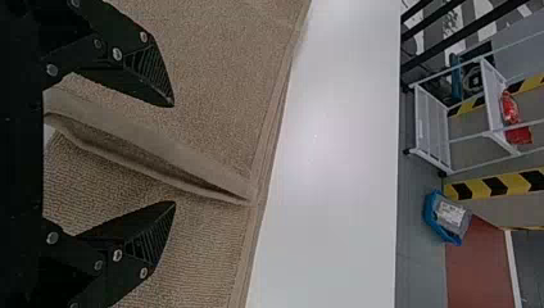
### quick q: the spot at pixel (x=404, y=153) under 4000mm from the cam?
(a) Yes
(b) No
a

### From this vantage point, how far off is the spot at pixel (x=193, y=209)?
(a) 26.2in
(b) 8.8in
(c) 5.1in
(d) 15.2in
b

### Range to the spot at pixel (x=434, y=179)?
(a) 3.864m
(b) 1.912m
b

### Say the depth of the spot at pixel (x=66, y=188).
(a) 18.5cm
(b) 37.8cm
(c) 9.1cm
a

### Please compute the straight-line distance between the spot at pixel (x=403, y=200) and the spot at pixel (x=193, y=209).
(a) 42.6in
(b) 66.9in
b

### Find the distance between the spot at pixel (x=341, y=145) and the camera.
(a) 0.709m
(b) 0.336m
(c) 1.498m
b

